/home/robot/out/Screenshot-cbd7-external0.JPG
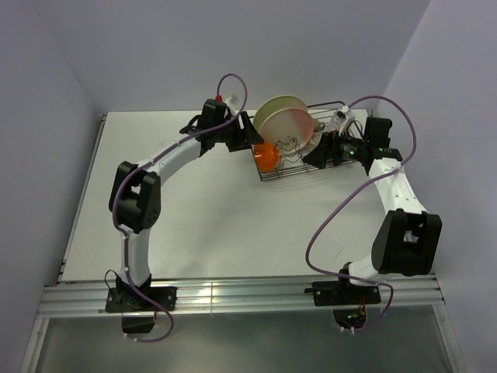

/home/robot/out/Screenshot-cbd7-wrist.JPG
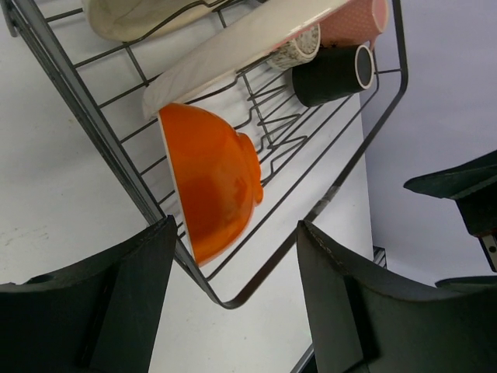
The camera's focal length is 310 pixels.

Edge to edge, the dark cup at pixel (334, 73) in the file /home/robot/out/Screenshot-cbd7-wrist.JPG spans 6.0cm.
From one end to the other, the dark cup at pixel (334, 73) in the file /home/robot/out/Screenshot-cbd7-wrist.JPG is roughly 9.7cm.
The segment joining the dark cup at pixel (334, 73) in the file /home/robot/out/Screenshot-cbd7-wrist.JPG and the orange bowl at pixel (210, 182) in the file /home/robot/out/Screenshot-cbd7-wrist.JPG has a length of 24.8cm.
